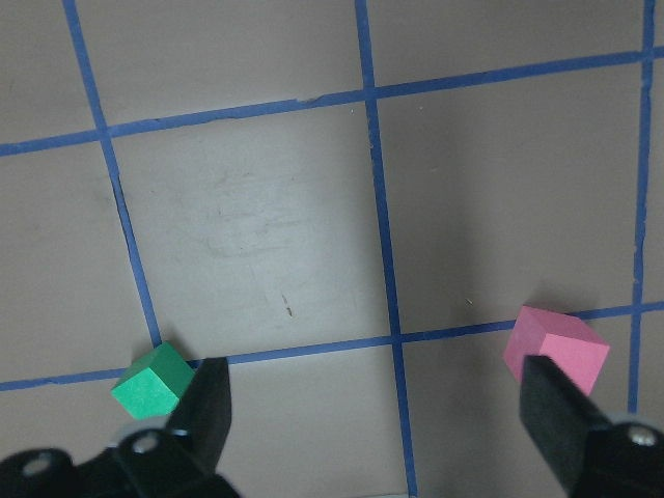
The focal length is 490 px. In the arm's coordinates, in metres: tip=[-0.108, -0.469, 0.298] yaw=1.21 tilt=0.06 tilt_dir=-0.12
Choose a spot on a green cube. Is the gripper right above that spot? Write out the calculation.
Green cube: at (153, 384)
Where the gripper would land: (355, 204)
Offset right in the picture ≈ -0.187 m
Offset up in the picture ≈ -0.154 m
Picture right, in the arm's axes = (cos(yaw), sin(yaw)) = (cos(1.21), sin(1.21)) = (0.353, 0.936)
Picture up, in the arm's axes = (-sin(yaw), cos(yaw)) = (-0.936, 0.353)
Move = offset right * picture right + offset up * picture up = -0.187 * (0.353, 0.936) + (-0.154) * (-0.936, 0.353) = (0.078, -0.229) m
Goal = tip + move = (-0.108, -0.469) + (0.078, -0.229) = (-0.030, -0.698) m
Distance to move = sqrt(0.078^2 + (-0.229)^2) = 0.242 m
Lined up (within 0.02 m)? 0.242 >= 0.02, so no
